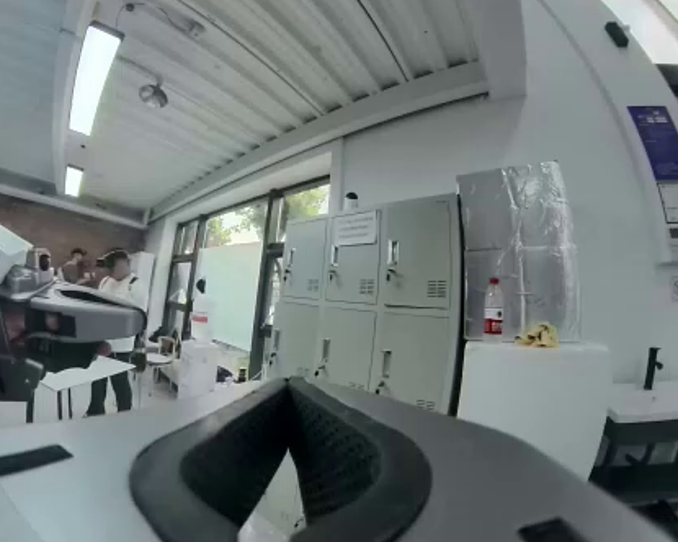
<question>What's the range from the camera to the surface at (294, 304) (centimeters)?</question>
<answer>124.7cm</answer>
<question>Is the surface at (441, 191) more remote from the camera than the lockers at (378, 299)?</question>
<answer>yes</answer>
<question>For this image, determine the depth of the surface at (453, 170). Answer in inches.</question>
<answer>54.4in</answer>
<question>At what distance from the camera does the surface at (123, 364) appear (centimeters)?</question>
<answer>133.4cm</answer>
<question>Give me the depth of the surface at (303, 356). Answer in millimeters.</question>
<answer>1179mm</answer>
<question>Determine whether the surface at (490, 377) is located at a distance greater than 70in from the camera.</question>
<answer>no</answer>
